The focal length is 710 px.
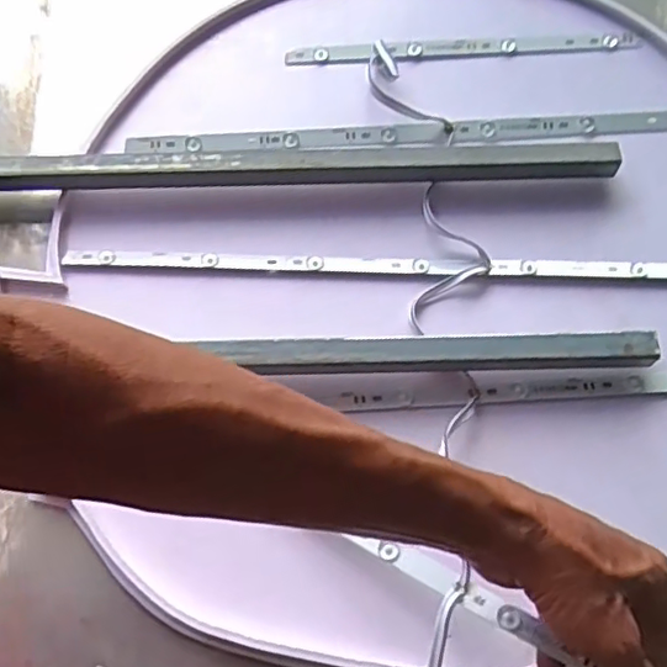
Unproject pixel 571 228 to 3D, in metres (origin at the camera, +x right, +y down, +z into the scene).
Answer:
(0.175, -0.077, 0.520)

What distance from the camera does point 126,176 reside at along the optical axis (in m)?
0.53

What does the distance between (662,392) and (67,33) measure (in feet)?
3.88

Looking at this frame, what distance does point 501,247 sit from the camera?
1.708 feet

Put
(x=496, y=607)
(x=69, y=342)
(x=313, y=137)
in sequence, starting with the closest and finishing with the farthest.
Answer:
1. (x=69, y=342)
2. (x=496, y=607)
3. (x=313, y=137)

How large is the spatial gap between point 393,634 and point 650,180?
371 millimetres

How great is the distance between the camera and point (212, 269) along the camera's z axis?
51.9 centimetres

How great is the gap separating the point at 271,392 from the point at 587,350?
24.6 cm

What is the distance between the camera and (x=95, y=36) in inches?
49.93

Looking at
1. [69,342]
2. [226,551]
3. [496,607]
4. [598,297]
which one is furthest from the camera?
[598,297]

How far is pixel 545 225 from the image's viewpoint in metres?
0.52

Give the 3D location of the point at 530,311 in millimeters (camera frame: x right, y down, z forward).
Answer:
(137, -16, 492)

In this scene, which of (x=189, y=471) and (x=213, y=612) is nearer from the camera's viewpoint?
(x=189, y=471)

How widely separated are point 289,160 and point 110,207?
0.470 feet

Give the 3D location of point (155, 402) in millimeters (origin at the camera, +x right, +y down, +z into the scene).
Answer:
(-69, 27, 275)

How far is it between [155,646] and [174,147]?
35.8 cm

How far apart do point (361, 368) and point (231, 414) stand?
0.626ft

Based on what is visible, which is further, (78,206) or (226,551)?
(78,206)

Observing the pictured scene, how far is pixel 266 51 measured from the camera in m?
0.58

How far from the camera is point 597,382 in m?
0.47

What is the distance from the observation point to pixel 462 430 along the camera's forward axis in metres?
0.46

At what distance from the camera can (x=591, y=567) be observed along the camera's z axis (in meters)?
0.32
